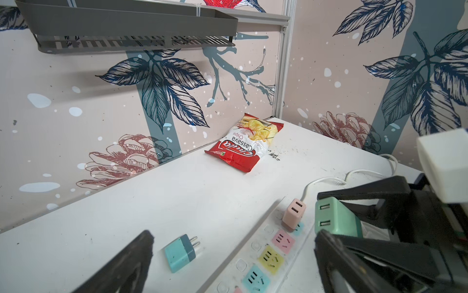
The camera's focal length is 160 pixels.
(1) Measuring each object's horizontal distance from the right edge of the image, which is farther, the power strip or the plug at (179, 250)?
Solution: the plug
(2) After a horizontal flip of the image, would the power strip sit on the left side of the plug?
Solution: yes
